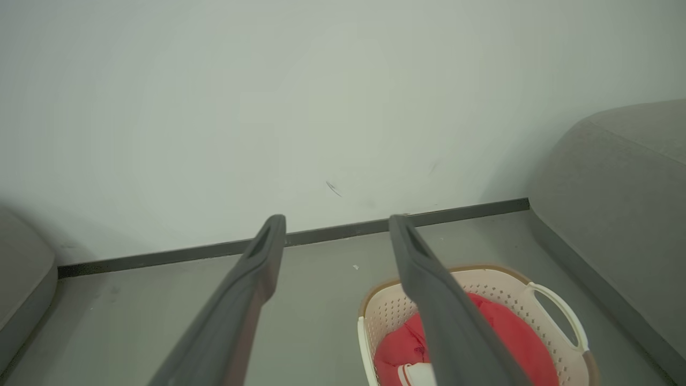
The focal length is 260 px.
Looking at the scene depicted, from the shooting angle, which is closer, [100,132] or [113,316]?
[100,132]

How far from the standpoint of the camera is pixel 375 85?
0.514 meters

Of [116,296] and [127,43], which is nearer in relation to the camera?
[127,43]

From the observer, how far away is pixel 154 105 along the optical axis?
0.492 m

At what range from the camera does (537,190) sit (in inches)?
23.57

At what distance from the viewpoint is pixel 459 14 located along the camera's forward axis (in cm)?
45.0

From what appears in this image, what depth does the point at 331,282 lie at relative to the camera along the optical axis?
64.3 centimetres

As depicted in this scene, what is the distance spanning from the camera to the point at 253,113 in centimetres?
52.3

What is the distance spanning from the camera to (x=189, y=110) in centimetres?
50.6

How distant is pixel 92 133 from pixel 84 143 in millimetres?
35

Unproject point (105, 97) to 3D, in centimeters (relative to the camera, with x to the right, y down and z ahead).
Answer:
(-45.2, -20.3, 47.2)

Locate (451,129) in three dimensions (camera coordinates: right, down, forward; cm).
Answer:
(24.6, -17.0, 58.8)

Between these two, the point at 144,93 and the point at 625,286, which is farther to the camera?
the point at 144,93

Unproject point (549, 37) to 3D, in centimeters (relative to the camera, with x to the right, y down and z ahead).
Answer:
(40.2, -32.6, 48.3)

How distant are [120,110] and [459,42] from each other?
66.3 centimetres

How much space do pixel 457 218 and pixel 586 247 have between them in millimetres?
318

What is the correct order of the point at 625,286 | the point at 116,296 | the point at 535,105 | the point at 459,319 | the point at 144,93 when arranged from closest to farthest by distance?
the point at 459,319, the point at 625,286, the point at 144,93, the point at 535,105, the point at 116,296

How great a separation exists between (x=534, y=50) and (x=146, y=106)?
2.526 ft

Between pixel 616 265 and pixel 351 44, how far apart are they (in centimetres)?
60.2

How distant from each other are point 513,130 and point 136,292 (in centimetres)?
103.7

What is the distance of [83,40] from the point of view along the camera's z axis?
41.3 centimetres

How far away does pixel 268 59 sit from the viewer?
466mm

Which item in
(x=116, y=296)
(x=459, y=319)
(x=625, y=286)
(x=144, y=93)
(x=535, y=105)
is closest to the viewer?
(x=459, y=319)
